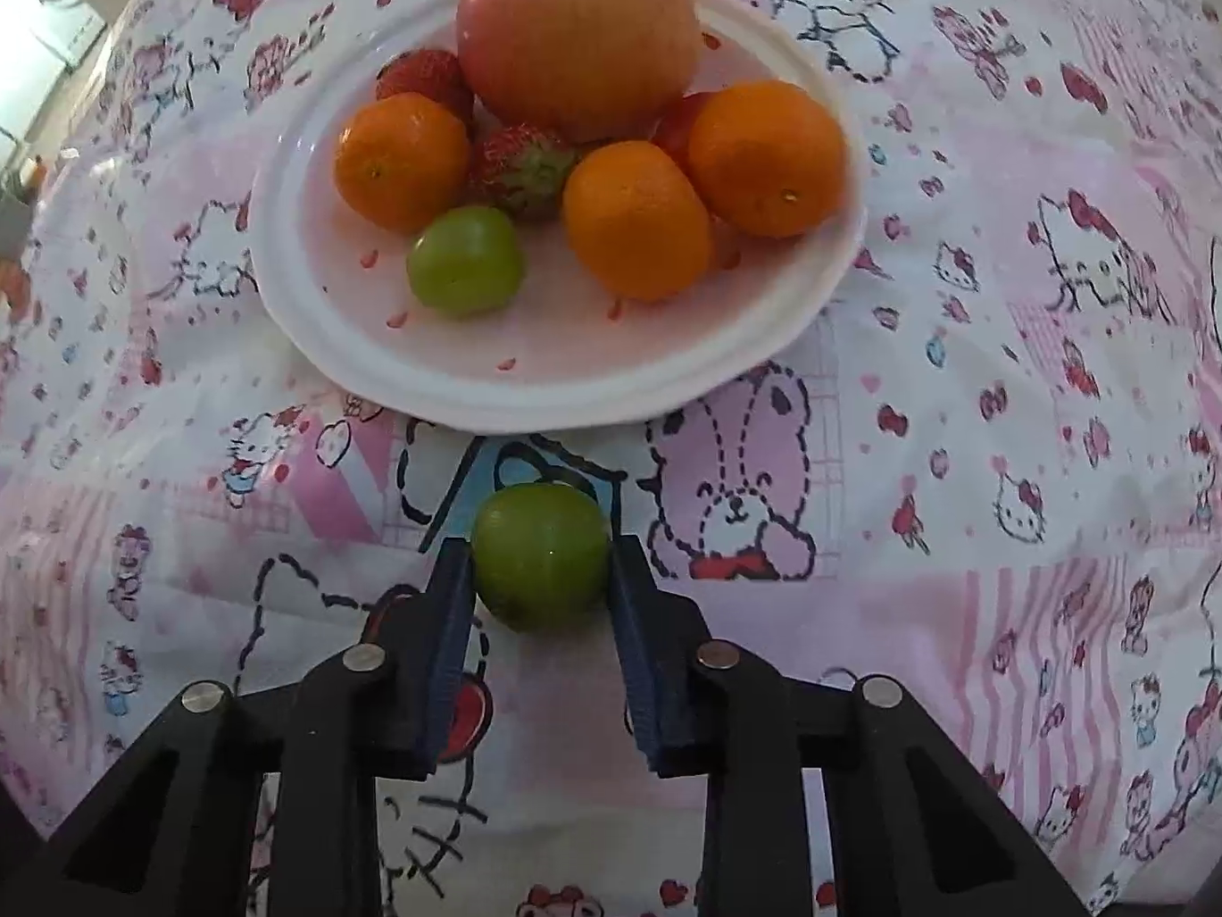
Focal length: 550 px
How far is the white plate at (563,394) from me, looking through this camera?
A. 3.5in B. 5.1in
B. 5.1in
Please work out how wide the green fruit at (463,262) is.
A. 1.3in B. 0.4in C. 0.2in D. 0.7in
A. 1.3in
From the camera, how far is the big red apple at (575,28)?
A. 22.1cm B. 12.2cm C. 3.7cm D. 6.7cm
B. 12.2cm
